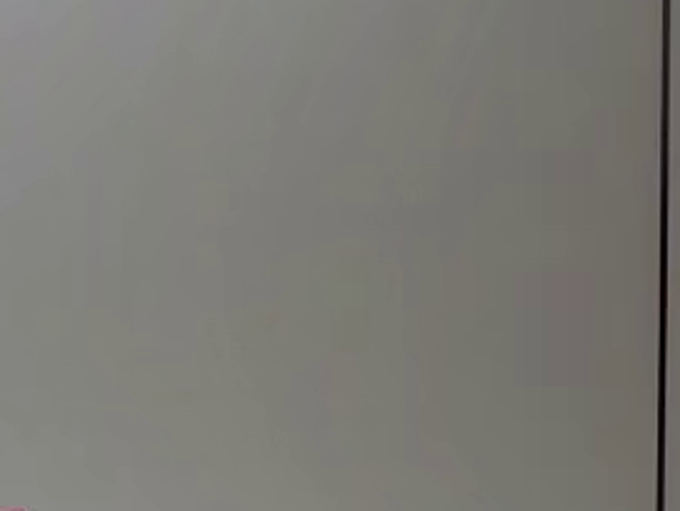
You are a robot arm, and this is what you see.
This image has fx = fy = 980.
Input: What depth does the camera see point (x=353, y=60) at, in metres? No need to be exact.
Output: 0.52 metres.
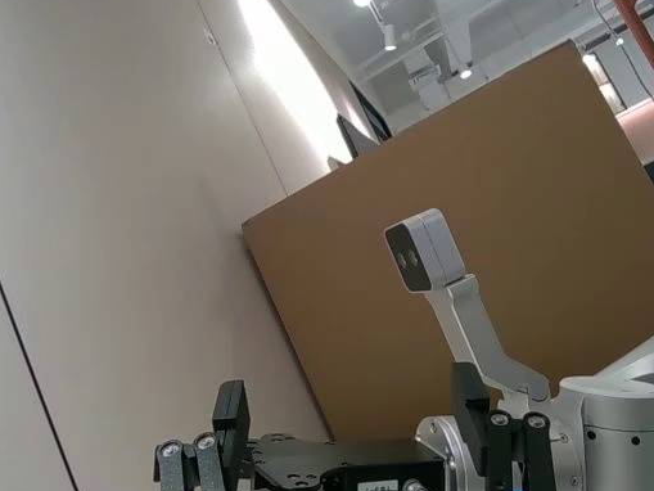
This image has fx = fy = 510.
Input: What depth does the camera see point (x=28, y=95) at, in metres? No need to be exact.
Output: 0.66 metres.
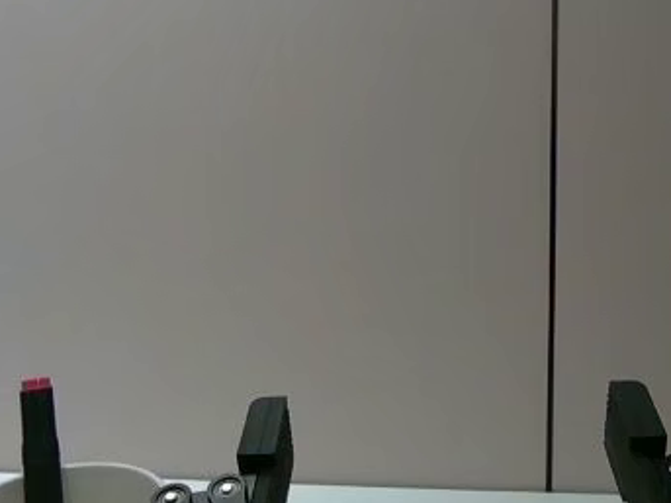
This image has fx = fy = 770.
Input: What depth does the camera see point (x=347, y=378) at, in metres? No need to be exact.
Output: 0.56 metres.
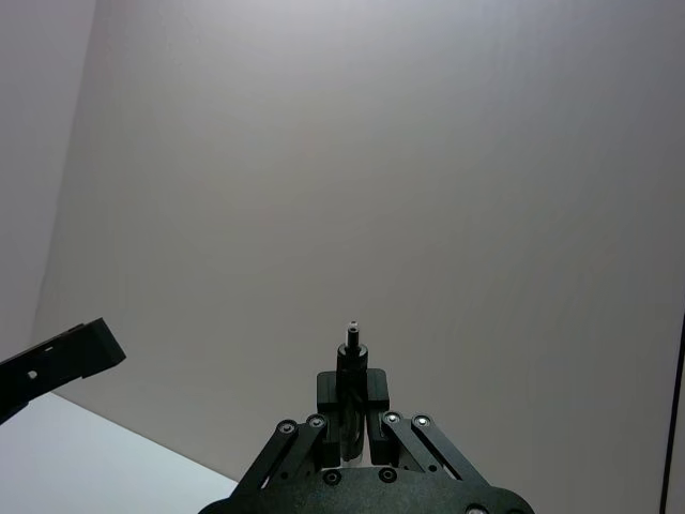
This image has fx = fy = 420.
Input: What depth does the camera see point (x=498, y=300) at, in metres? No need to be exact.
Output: 0.43 metres.
